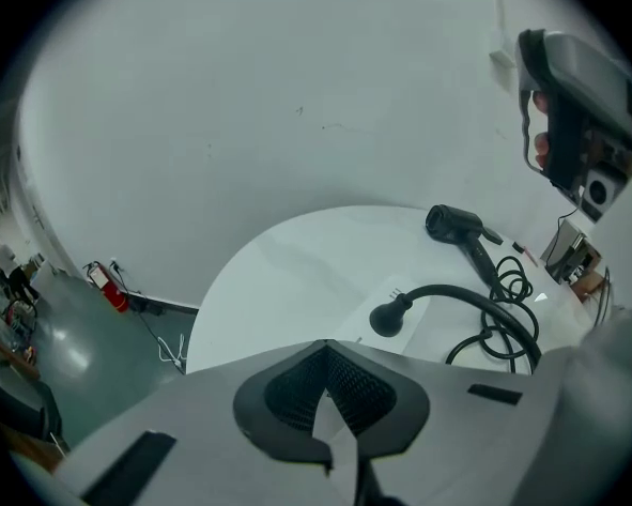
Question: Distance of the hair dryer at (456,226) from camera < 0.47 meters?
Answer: Yes

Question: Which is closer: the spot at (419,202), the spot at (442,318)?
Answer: spot at (442,318)

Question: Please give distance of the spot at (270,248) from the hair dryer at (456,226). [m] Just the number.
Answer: 0.358

